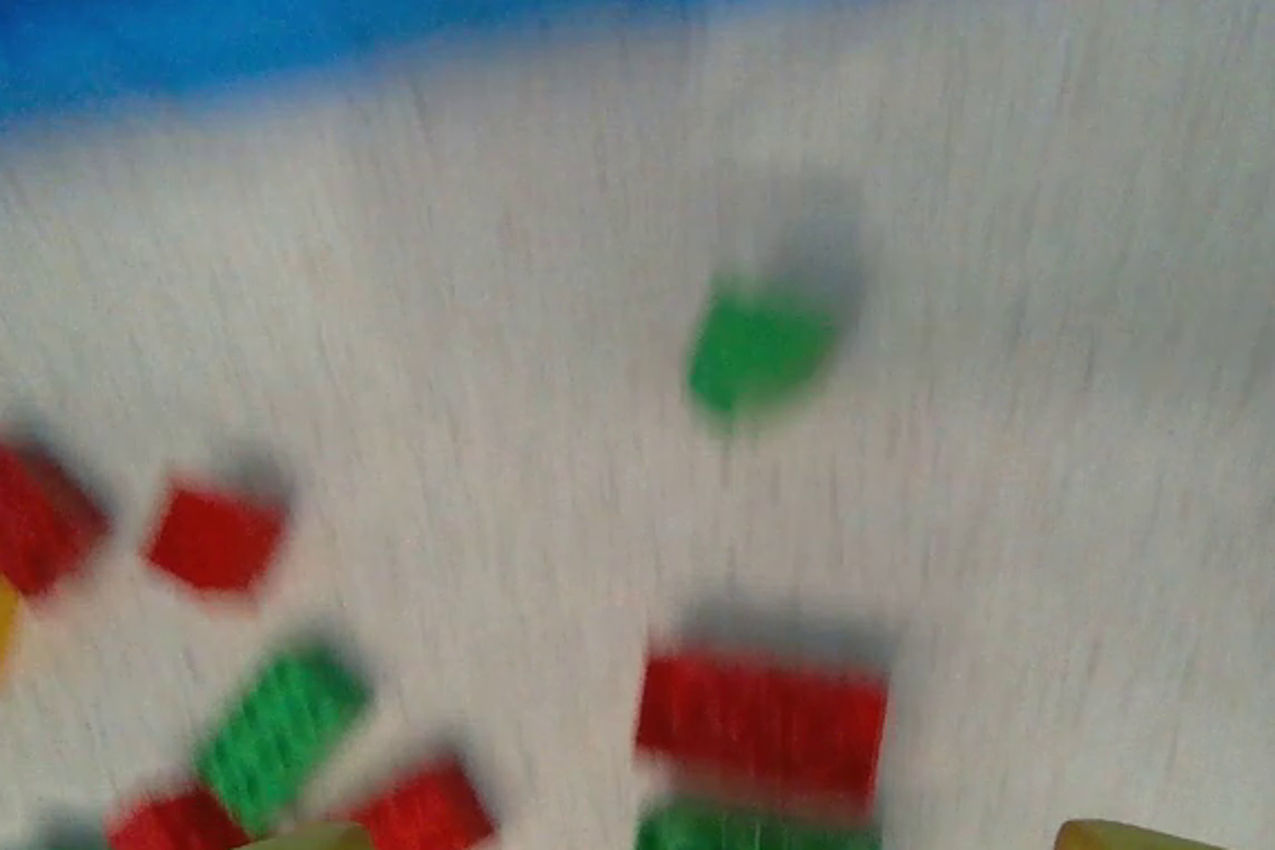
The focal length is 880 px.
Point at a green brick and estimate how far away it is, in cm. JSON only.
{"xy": [763, 344], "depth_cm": 22.3}
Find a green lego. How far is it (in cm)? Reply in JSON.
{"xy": [286, 723], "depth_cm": 26.0}
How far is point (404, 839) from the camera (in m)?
0.251
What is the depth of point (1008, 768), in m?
0.232
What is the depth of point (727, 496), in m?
0.255
